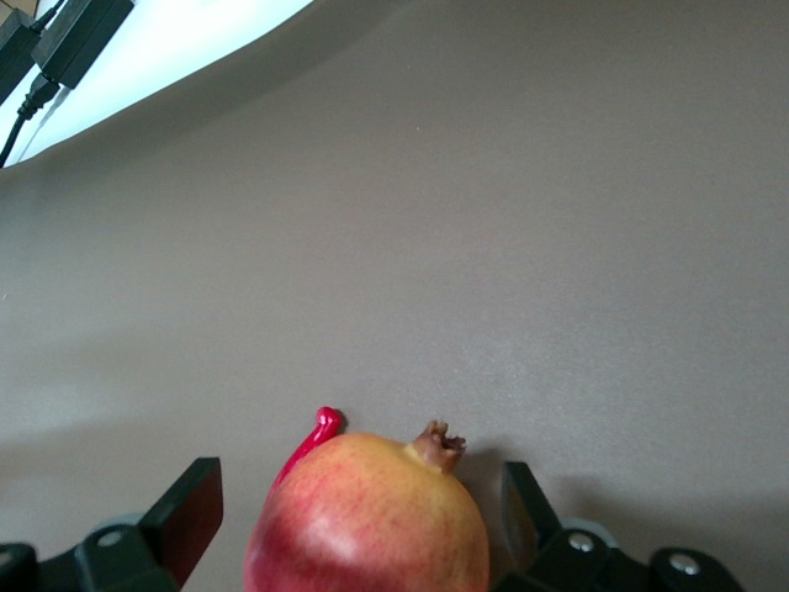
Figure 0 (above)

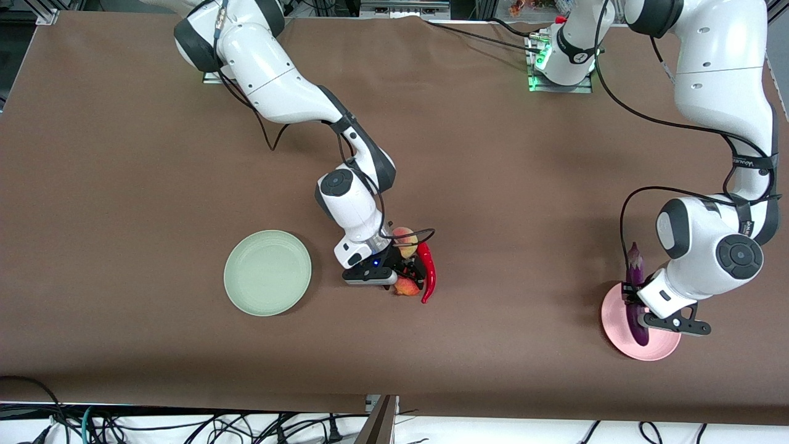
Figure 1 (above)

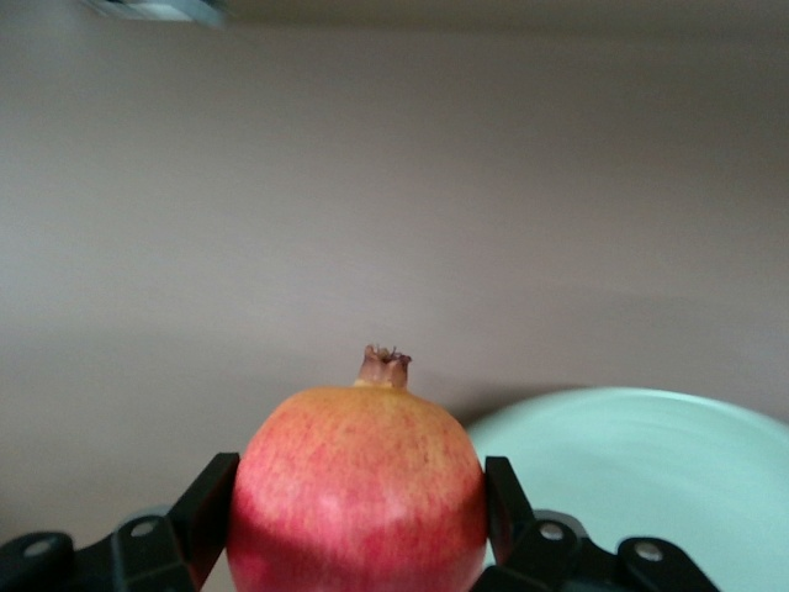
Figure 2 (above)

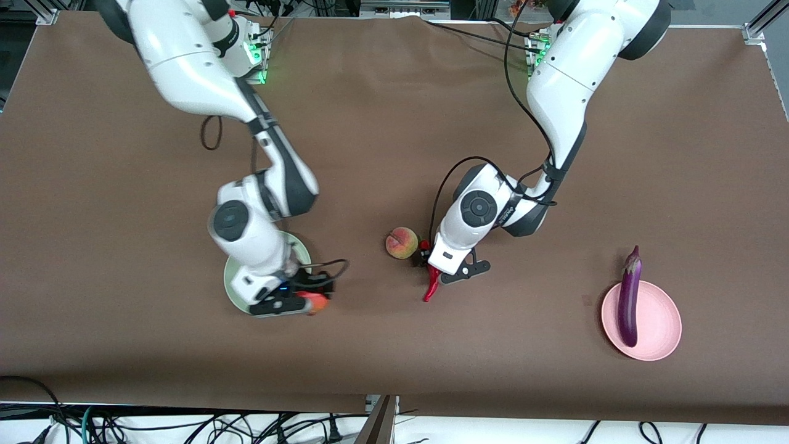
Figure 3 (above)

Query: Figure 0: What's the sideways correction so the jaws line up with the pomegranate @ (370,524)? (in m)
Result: Right by 0.003 meters.
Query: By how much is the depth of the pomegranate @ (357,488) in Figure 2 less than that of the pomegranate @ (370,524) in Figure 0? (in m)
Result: 0.023 meters.
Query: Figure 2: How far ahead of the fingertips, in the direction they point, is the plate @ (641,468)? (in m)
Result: Approx. 0.052 meters.
